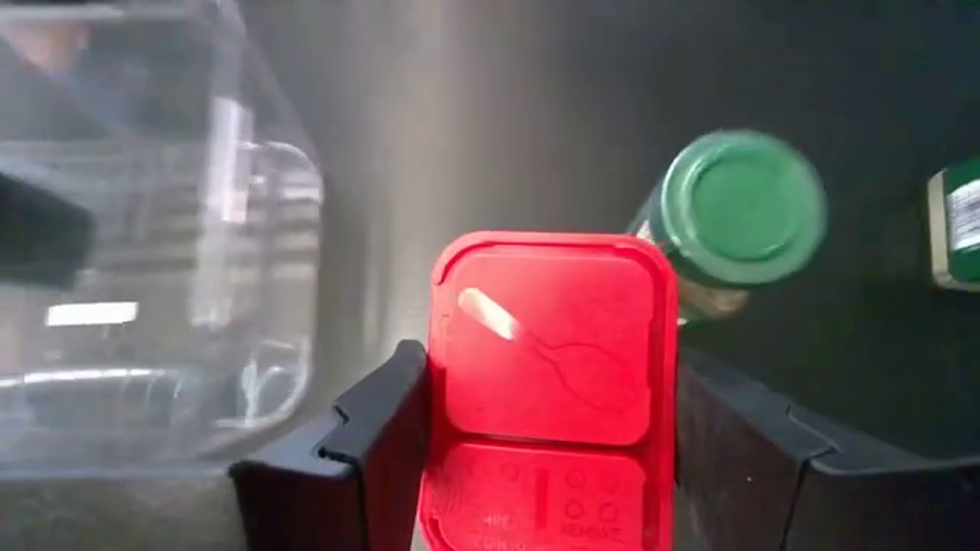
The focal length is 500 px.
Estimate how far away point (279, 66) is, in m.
0.259
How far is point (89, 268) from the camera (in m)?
0.238
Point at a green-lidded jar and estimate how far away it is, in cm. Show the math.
Location: (732, 213)
Opposite edges: (684, 149), (772, 282)
Apparent span = √((772 − 684)² + (282 − 149)²) = 159 px
True span ≈ 4.1 cm
Distance = focal length × true span / apparent span = 500 × 4.1 / 159 = 12.9 cm
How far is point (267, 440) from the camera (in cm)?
22.0
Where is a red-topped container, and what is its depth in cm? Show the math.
Location: (548, 472)
Opposite edges: (433, 390), (672, 396)
Apparent span = √((672 − 433)² + (396 − 390)²) = 239 px
True span ≈ 4.2 cm
Distance = focal length × true span / apparent span = 500 × 4.2 / 239 = 8.8 cm
